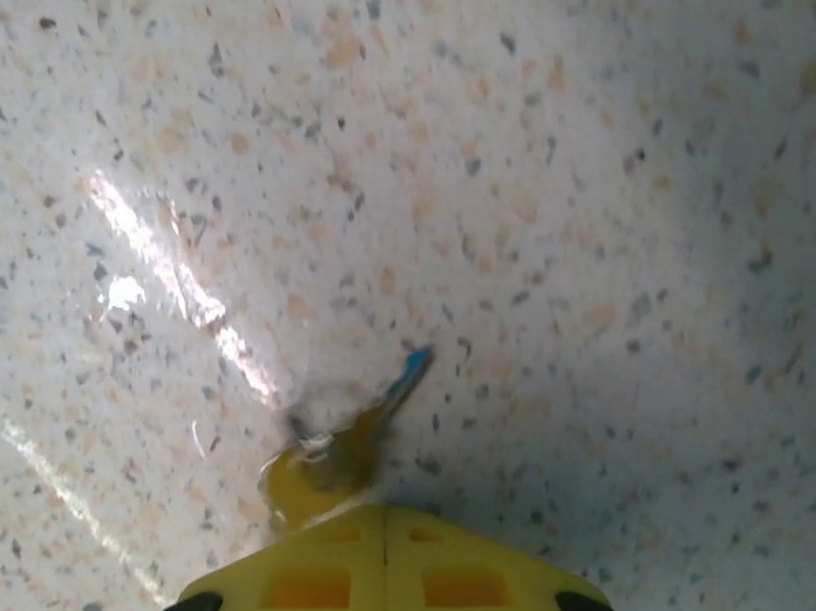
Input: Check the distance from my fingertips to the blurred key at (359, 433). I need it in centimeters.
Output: It's 2cm.
